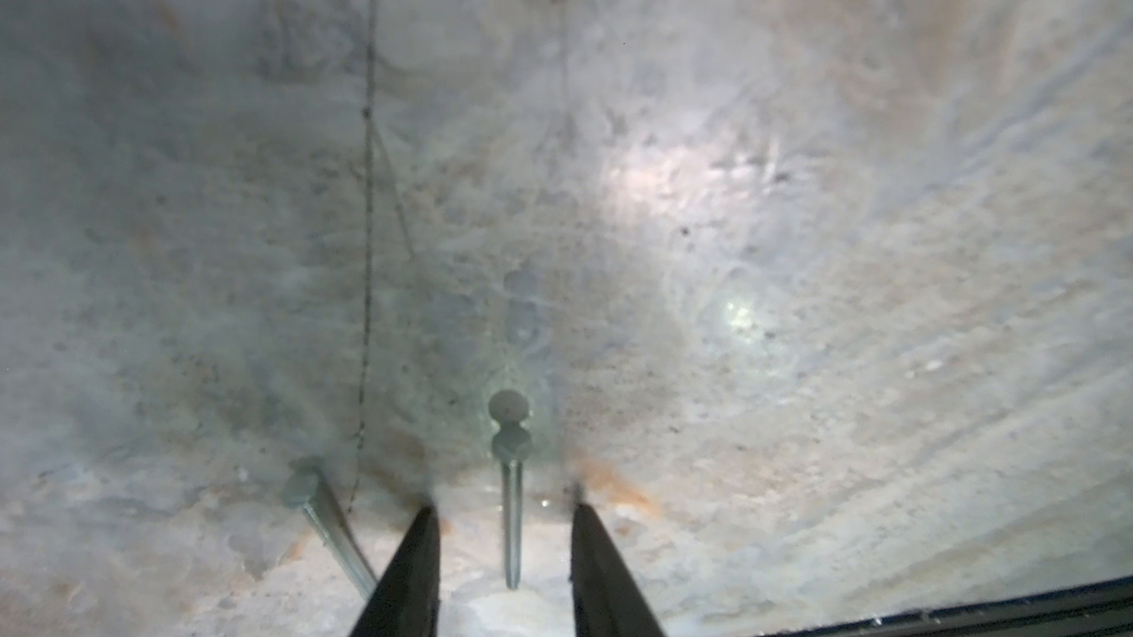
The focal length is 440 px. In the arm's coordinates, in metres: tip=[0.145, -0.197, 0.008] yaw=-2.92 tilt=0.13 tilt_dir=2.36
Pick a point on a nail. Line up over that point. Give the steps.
Nail: at (512, 524)
Where the gripper would land: (503, 519)
Offset right in the image ≈ 0.002 m
Offset up in the image ≈ -0.001 m
Image right, in the arm's axes = (cos(yaw), sin(yaw)) = (cos(-2.92), sin(-2.92)) = (-0.976, -0.220)
Image up, in the arm's axes = (-sin(yaw), cos(yaw)) = (0.220, -0.976)
Move = offset right × image right + offset up × image up = 0.002 × (-0.976, -0.220) + (-0.001) × (0.220, -0.976) = (-0.002, 0.001) m
New position = tip + move = (0.145, -0.197) + (-0.002, 0.001) = (0.143, -0.196) m
Length of the move = √((-0.002)² + 0.001²) = 0.002 m
Lined up before moving (within 0.02 m)? 0.002 < 0.02, so yes
